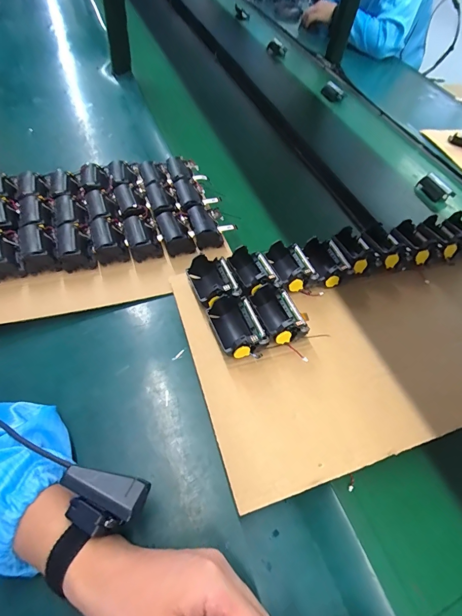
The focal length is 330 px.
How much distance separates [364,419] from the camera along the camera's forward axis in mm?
368

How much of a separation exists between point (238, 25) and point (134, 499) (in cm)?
149.9

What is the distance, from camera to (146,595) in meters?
0.230

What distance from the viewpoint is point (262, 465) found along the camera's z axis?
13.02 inches

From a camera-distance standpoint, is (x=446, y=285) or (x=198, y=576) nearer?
(x=198, y=576)

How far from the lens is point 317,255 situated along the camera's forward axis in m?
0.487

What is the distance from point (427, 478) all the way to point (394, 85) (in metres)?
1.314

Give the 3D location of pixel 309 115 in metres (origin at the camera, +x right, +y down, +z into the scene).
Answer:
(0.283, -0.694, 1.191)

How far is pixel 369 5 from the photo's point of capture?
112.6 centimetres

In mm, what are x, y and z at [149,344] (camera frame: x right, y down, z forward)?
(-113, 51, 457)

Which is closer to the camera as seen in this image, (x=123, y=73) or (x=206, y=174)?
(x=206, y=174)

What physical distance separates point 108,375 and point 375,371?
344mm

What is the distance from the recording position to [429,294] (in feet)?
1.590

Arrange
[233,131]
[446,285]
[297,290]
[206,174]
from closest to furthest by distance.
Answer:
[297,290] < [446,285] < [206,174] < [233,131]

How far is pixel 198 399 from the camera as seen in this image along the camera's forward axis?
412 millimetres

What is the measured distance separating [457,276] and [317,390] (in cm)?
31.4

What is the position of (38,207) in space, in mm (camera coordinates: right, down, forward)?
(-294, -153, 505)

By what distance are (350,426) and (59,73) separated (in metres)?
1.092

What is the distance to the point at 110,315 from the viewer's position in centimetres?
47.6

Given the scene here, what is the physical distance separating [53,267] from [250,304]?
301 millimetres

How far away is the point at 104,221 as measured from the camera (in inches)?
20.13

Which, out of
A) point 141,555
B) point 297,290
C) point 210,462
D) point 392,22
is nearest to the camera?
point 141,555

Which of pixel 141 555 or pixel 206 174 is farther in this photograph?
pixel 206 174
